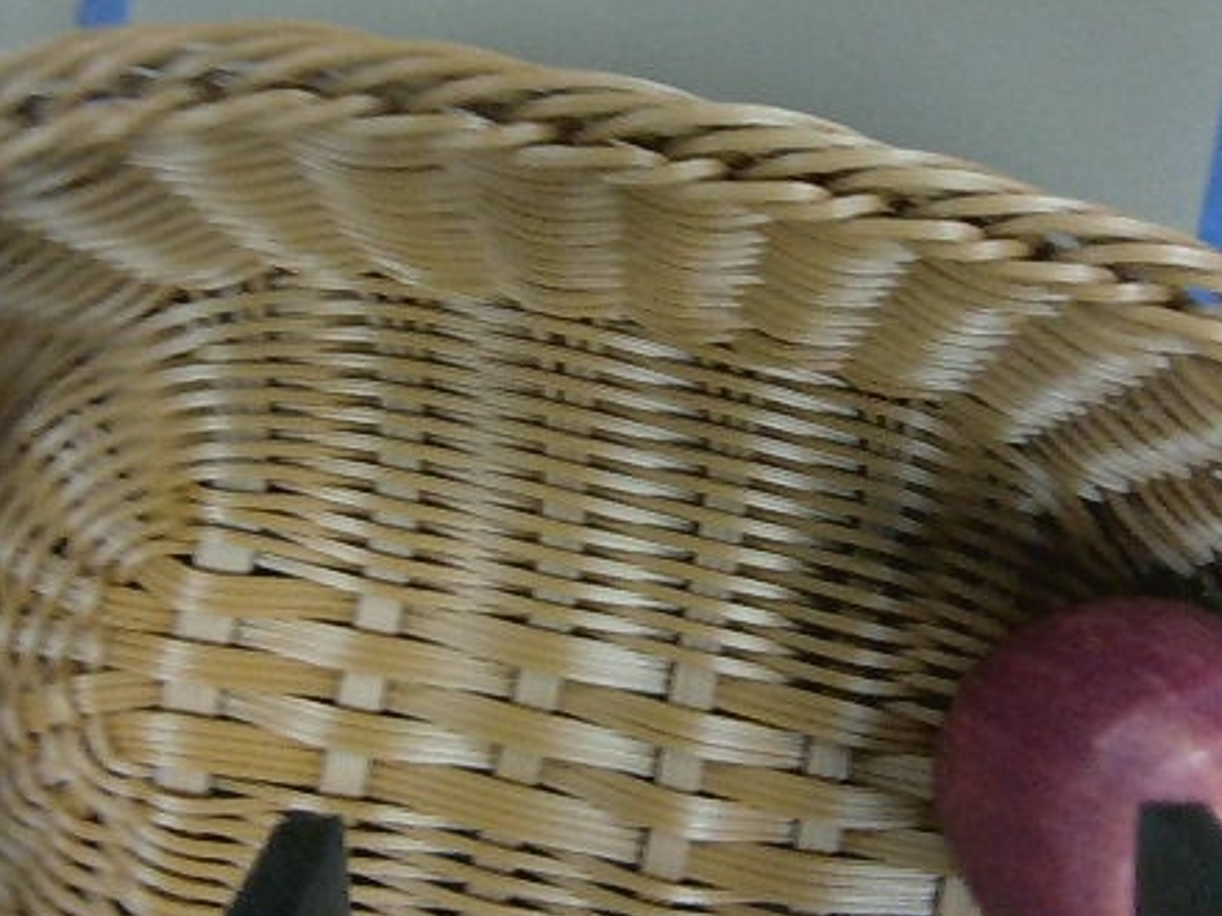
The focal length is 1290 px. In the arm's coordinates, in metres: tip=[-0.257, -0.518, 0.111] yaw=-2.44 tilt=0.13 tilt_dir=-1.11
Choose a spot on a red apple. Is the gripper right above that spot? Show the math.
Red apple: pixel (1117, 705)
Where the gripper would land: (683, 671)
Offset right in the image ≈ 0.069 m
Offset up in the image ≈ 0.002 m
Image right, in the arm's axes = (cos(yaw), sin(yaw)) = (cos(-2.44), sin(-2.44)) = (-0.764, -0.645)
Image up, in the arm's axes = (-sin(yaw), cos(yaw)) = (0.645, -0.764)
Move = offset right × image right + offset up × image up = 0.069 × (-0.764, -0.645) + 0.002 × (0.645, -0.764) = (-0.051, -0.046) m
Target = tip + move = (-0.257, -0.518) + (-0.051, -0.046) = (-0.308, -0.564) m
Distance to move = √((-0.051)² + (-0.046)²) = 0.069 m
Lined up (within 0.02 m)? 0.069 ≥ 0.02, so no
